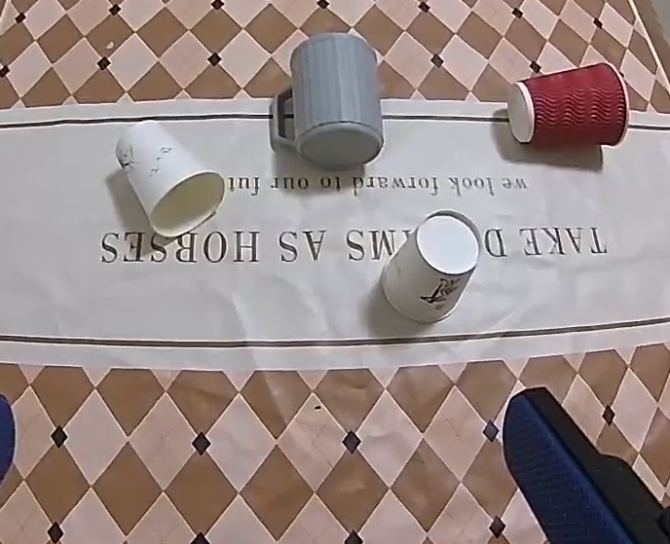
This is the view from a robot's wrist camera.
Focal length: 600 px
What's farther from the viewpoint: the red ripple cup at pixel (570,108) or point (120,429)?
The red ripple cup at pixel (570,108)
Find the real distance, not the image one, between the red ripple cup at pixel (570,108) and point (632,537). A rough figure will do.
551 millimetres
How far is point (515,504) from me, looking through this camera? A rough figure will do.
480 millimetres
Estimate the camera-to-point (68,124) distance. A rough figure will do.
563 millimetres
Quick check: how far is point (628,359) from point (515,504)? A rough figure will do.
182 millimetres
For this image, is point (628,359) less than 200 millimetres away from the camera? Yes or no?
No
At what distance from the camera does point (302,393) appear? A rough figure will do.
497 millimetres
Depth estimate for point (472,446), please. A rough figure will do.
495 millimetres
